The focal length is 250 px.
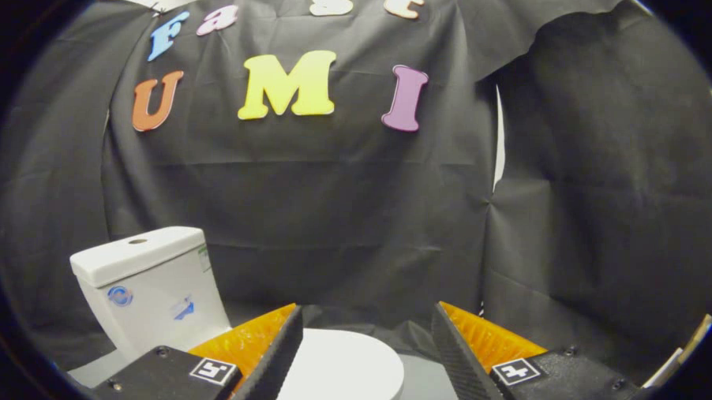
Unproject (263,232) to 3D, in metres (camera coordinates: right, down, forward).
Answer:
(-0.417, 0.162, 1.079)

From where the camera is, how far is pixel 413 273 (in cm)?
111.3

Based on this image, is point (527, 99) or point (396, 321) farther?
point (396, 321)

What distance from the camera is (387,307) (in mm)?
1143

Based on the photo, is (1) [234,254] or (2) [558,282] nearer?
(2) [558,282]

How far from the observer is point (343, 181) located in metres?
1.052

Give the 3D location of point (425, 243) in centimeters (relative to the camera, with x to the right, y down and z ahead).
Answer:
(31.0, 22.1, 109.2)

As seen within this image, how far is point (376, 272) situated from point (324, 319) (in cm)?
41.4

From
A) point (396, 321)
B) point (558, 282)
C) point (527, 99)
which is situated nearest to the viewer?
point (558, 282)

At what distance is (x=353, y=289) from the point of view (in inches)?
45.54

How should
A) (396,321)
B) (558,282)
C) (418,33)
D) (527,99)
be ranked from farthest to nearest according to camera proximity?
(396,321) → (418,33) → (527,99) → (558,282)

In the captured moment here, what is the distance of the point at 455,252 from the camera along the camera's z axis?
1.024 meters

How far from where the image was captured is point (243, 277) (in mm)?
1116

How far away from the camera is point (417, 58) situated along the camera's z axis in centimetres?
92.1

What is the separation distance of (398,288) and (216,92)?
1.338 metres

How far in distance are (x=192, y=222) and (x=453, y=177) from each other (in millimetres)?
1208

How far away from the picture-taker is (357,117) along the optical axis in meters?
0.986

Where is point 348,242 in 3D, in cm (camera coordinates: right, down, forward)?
(-3.4, 21.6, 111.4)

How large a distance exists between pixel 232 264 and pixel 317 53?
1.172 metres

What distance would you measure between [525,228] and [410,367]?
32.99 inches

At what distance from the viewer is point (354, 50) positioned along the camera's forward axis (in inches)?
35.41

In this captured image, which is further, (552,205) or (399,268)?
(399,268)

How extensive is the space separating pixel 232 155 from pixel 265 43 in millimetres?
603
